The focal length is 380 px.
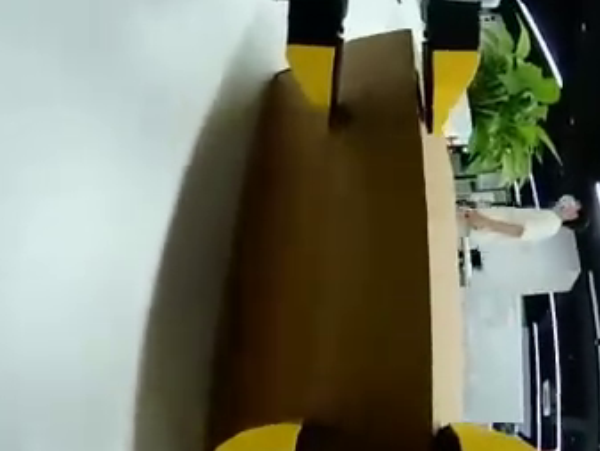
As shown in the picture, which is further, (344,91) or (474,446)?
(344,91)

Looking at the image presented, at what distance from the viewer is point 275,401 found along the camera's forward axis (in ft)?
0.426

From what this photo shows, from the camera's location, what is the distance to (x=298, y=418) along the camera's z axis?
0.122 meters

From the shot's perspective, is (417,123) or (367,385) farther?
(417,123)

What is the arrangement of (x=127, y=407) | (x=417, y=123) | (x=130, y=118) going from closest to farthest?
(x=127, y=407) → (x=130, y=118) → (x=417, y=123)

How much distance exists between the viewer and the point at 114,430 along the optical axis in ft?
0.339

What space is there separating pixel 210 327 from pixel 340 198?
7.9cm

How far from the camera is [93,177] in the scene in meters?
0.116

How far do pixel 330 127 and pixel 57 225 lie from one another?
0.127m

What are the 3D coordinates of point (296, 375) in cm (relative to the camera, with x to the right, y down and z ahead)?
(-0.2, 5.5, 13.1)

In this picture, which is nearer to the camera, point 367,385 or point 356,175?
point 367,385

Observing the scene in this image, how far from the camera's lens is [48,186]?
0.326 ft

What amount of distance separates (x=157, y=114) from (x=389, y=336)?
0.412 feet

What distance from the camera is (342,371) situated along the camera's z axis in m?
0.123

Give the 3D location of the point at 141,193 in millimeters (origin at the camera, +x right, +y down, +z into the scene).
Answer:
(-61, -13, 135)

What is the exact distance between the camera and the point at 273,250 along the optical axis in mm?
161

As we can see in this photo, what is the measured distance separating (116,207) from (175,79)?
6.7cm

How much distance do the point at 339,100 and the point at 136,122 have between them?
0.099 meters

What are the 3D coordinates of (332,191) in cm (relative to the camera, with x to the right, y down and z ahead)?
(1.3, -1.4, 15.9)

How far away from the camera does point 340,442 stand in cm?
11.2

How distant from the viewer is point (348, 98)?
182 millimetres

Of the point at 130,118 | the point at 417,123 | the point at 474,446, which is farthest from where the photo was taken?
the point at 417,123

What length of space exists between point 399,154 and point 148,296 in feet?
0.376
